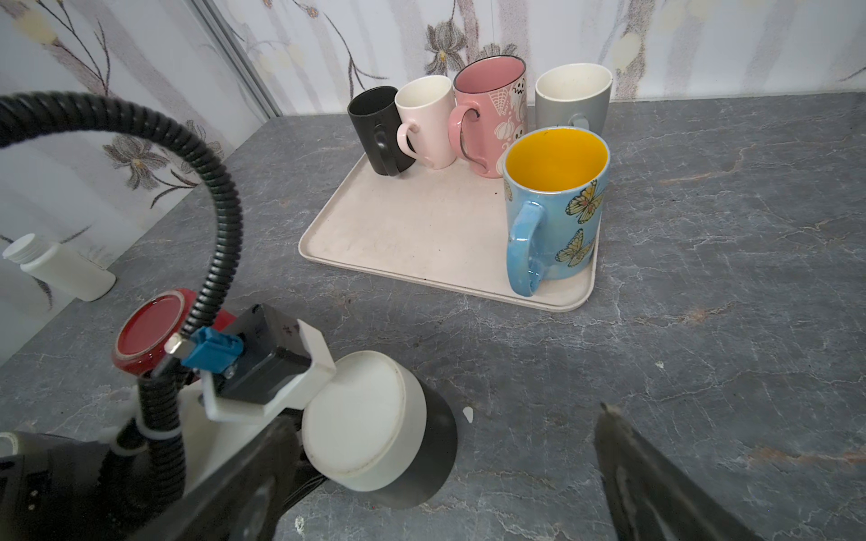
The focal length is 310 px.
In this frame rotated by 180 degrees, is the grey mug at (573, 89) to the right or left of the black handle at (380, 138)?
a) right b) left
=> b
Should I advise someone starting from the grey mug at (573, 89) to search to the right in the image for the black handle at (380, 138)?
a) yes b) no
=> b
